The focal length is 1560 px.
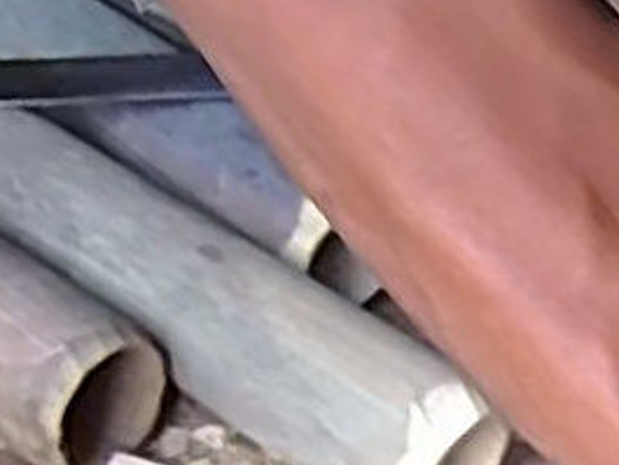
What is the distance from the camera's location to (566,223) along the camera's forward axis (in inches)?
9.63

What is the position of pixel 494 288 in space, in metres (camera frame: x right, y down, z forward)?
(0.029, 0.009, 0.249)

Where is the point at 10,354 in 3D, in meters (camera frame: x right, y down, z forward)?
(-0.096, 0.039, 0.505)

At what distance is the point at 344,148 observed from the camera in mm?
255

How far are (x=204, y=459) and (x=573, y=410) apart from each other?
305 millimetres

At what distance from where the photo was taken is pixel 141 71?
0.64m

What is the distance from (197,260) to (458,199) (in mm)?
302

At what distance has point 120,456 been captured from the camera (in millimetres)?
527

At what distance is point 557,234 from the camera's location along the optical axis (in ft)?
0.80

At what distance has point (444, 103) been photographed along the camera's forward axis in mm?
245

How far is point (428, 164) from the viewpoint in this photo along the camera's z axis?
0.813 ft

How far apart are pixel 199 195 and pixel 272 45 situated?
0.34 metres

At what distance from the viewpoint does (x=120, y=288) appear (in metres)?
0.55

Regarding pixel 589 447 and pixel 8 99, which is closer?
pixel 589 447

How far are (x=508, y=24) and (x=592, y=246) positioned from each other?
38 millimetres

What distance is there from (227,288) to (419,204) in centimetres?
28.7

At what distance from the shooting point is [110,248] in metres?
0.56

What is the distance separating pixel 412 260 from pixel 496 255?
15 mm

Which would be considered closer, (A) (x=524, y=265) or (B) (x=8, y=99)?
(A) (x=524, y=265)

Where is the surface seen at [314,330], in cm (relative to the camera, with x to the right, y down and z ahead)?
(0.2, 3.2, 51.8)
